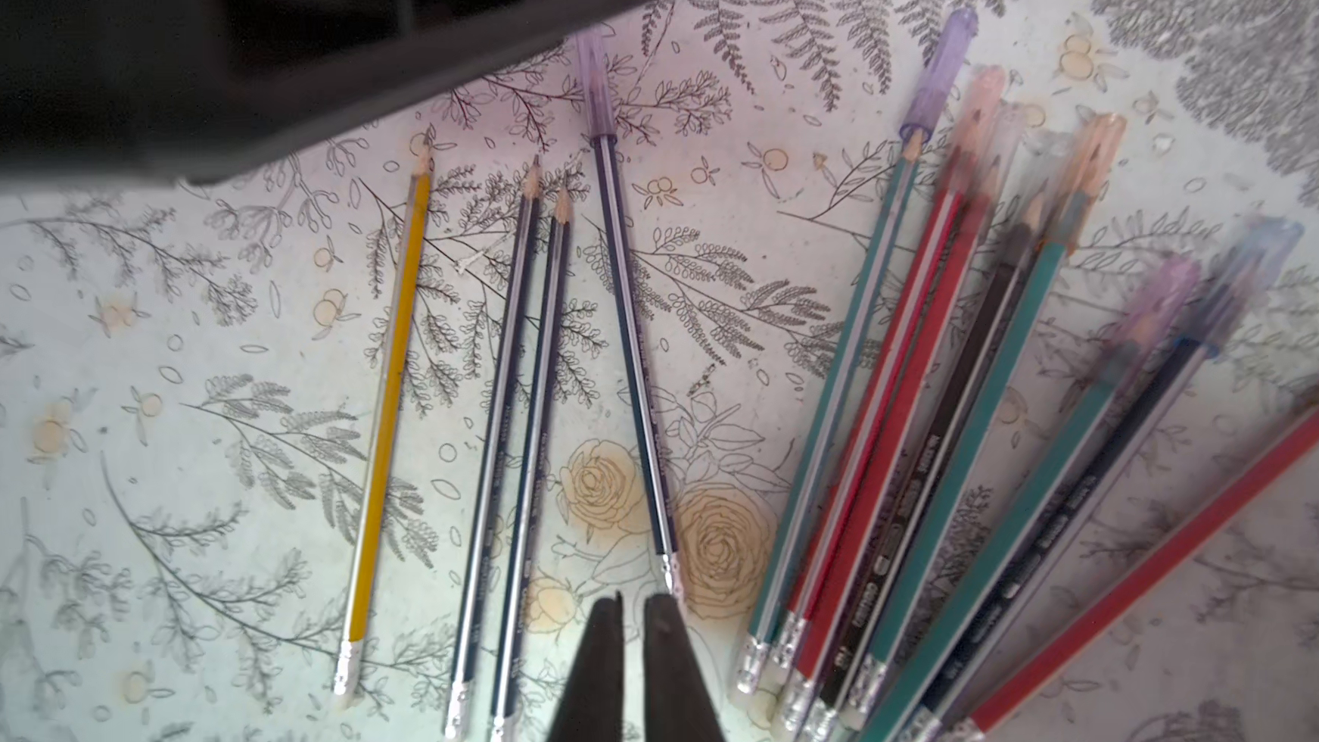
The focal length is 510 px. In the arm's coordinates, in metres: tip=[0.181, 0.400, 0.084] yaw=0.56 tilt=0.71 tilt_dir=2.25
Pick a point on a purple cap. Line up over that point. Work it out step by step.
Purple cap: at (934, 88)
Going straight down, the gripper lands at: (654, 566)
Error right in the image ~ 0.099 m
Error up in the image ~ 0.150 m
Image right, in the arm's axes = (cos(yaw), sin(yaw)) = (cos(0.56), sin(0.56)) = (0.847, 0.531)
Image up, in the arm's axes = (-sin(yaw), cos(yaw)) = (-0.531, 0.847)
Move = error right * image right + error up * image up = 0.099 * (0.847, 0.531) + 0.150 * (-0.531, 0.847) = (0.004, 0.180) m
New position = tip + move = (0.181, 0.400) + (0.004, 0.180) = (0.185, 0.580) m
Length of the move = sqrt(0.004**2 + 0.180**2) = 0.180 m
Lined up before moving (within 0.02 m)? 0.180 >= 0.02, so no
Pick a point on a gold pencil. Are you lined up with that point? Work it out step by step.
Gold pencil: at (404, 297)
Going straight down, the gripper lands at: (654, 566)
Error right in the image ~ -0.089 m
Error up in the image ~ 0.083 m
Image right, in the arm's axes = (cos(yaw), sin(yaw)) = (cos(0.56), sin(0.56)) = (0.847, 0.531)
Image up, in the arm's axes = (-sin(yaw), cos(yaw)) = (-0.531, 0.847)
Move = error right * image right + error up * image up = -0.089 * (0.847, 0.531) + 0.083 * (-0.531, 0.847) = (-0.119, 0.023) m
New position = tip + move = (0.181, 0.400) + (-0.119, 0.023) = (0.062, 0.423) m
Length of the move = sqrt((-0.119)**2 + 0.023**2) = 0.121 m
Lined up (within 0.02 m)? 0.121 >= 0.02, so no
